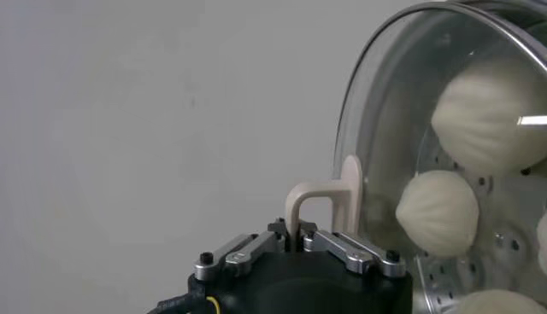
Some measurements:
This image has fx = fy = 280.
(1) Compute the depth of the spot at (97, 102) in camera coordinates.
1) 156.3 centimeters
2) 49.1 centimeters
3) 87.6 centimeters
Solution: 2)
(2) If I'm looking through this camera, how far away is the spot at (53, 106)?
1) 100.2 centimeters
2) 49.0 centimeters
Solution: 2)
(3) In this picture, how far from the camera is the spot at (220, 172)?
1) 10.9 centimeters
2) 30.2 centimeters
3) 50.1 centimeters
4) 18.2 centimeters
Solution: 3)
(4) From this vantage point, how far off is the spot at (325, 139)?
1) 100.5 centimeters
2) 24.3 centimeters
3) 49.4 centimeters
Solution: 3)
